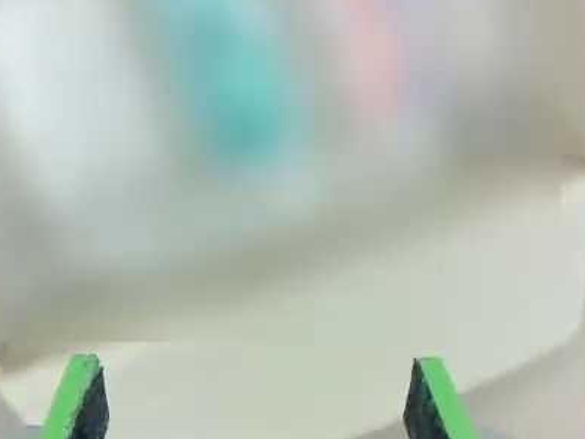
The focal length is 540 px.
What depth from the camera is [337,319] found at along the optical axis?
26.1 cm

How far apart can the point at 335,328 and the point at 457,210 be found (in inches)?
3.42

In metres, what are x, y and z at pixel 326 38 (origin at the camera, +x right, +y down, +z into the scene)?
(0.021, -0.107, 0.310)

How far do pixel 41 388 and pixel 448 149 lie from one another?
28.1 cm

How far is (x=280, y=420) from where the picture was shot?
285 millimetres

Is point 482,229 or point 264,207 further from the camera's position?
point 264,207

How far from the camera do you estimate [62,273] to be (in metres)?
0.31

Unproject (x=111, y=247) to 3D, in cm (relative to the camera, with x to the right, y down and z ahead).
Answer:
(-10.9, 1.7, 31.4)

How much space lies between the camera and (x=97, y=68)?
0.29 m

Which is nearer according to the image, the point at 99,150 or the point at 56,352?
the point at 56,352

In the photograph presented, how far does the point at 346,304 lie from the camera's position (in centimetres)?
25.8

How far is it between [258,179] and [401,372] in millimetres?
141

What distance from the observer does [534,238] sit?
0.28 meters

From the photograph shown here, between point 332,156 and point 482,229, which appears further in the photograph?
point 332,156

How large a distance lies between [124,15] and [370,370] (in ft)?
0.79

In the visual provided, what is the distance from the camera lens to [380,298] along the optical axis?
0.26m

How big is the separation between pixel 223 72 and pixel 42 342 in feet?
0.58

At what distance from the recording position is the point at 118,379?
0.24 meters

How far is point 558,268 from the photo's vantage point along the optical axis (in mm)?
294

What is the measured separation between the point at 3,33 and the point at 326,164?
210 millimetres

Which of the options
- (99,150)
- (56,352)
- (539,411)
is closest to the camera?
(56,352)

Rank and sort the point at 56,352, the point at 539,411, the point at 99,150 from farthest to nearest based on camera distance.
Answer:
the point at 539,411 > the point at 99,150 > the point at 56,352

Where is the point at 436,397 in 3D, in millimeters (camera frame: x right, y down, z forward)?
(33, 40, 116)
